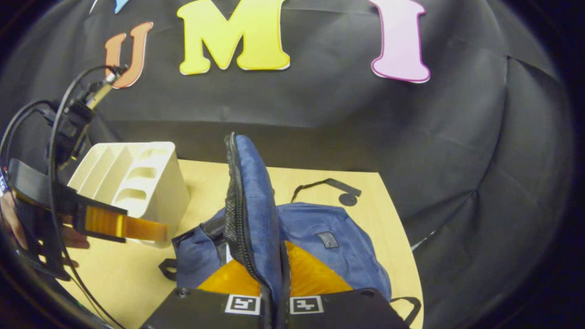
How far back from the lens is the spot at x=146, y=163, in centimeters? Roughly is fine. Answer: 40 cm.
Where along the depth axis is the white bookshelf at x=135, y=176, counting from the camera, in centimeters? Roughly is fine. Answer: 37 cm.
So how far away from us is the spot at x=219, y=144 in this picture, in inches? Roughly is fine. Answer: 26 in.
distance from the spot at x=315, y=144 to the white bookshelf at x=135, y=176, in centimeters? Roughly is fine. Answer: 52 cm.
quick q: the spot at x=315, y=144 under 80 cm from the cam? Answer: Yes.
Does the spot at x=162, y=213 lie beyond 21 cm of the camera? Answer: Yes.
